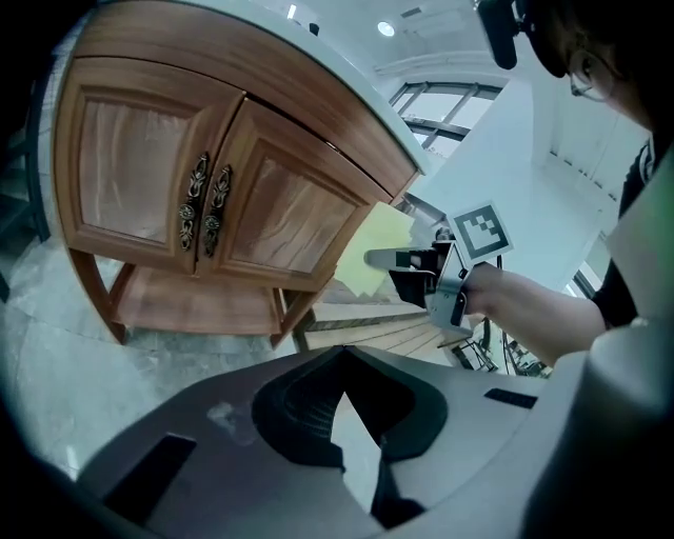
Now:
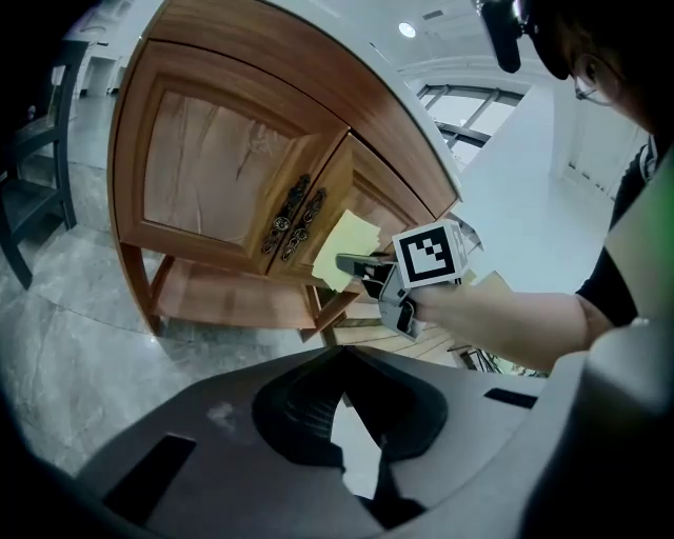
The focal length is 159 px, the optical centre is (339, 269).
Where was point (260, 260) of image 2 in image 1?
[184, 257]
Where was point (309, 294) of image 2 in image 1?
[275, 297]
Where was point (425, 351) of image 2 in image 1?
[414, 348]
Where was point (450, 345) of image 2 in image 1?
[440, 341]
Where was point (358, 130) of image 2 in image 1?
[258, 93]
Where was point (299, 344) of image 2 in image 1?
[268, 351]
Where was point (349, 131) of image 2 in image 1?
[245, 95]
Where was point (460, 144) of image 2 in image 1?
[440, 139]
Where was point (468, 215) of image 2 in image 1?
[451, 208]
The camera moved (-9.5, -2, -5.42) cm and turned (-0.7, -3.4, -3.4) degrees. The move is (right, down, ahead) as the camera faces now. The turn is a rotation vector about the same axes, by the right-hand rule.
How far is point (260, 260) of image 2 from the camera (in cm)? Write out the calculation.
Match in image 1: (184, 257)
Lens distortion: too large to triangulate
Estimated depth ≈ 26.3 cm
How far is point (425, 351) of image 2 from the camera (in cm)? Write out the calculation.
Match in image 1: (414, 348)
Lens distortion: too large to triangulate
Estimated depth ≈ 107.0 cm
